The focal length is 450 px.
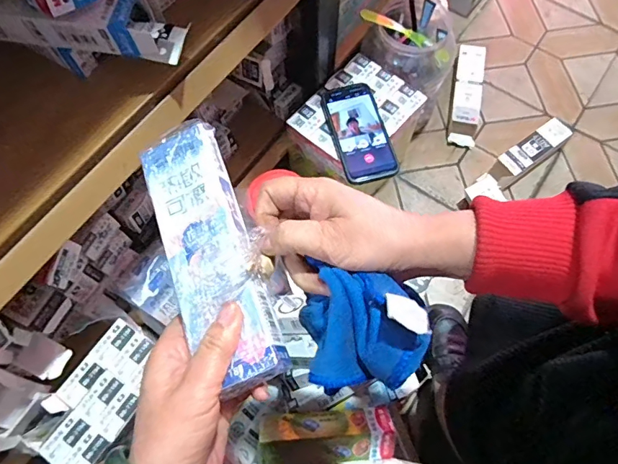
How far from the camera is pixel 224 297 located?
0.296 m

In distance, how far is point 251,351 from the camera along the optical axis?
283 mm

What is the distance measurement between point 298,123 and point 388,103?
0.468ft

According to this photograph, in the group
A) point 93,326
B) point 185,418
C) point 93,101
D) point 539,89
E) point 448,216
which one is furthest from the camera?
point 539,89

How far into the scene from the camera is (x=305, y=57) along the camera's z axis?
66.7cm

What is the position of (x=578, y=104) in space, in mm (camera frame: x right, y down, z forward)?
(544, -258, 912)

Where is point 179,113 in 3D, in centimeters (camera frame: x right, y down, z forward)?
(-13.2, -12.1, 46.3)

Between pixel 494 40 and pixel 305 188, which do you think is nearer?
pixel 305 188

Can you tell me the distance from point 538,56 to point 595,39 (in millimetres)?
138

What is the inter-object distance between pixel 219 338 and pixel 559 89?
92.2cm

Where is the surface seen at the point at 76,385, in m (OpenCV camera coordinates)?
(-0.273, 0.180, 0.531)

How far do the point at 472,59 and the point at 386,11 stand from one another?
23.0cm

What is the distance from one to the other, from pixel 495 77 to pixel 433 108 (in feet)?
0.512

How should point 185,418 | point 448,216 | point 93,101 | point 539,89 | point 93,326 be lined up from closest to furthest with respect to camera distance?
point 185,418
point 448,216
point 93,101
point 93,326
point 539,89

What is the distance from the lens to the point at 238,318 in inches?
11.34

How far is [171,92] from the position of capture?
457 mm

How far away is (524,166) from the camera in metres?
0.812

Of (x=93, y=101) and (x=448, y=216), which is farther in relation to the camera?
(x=93, y=101)

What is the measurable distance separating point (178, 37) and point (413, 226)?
296mm

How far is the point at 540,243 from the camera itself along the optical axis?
0.929 ft

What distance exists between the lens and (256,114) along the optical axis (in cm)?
79.4

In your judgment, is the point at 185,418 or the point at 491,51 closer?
the point at 185,418

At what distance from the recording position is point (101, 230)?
1.795ft
